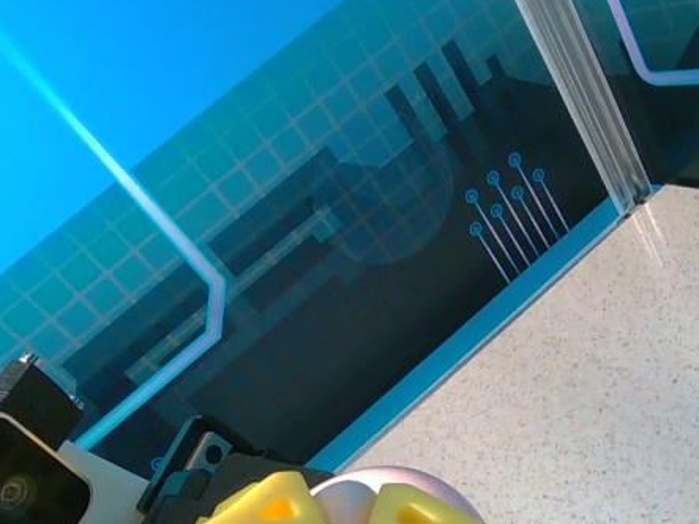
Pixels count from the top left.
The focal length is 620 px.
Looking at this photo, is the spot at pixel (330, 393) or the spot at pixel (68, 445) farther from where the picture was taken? The farther one is the spot at pixel (330, 393).
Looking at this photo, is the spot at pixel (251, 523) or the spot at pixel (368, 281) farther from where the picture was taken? The farther one is the spot at pixel (368, 281).
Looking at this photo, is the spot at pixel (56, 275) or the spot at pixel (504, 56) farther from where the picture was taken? The farther one is the spot at pixel (504, 56).
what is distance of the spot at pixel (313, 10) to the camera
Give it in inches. Looks like 26.2 inches.
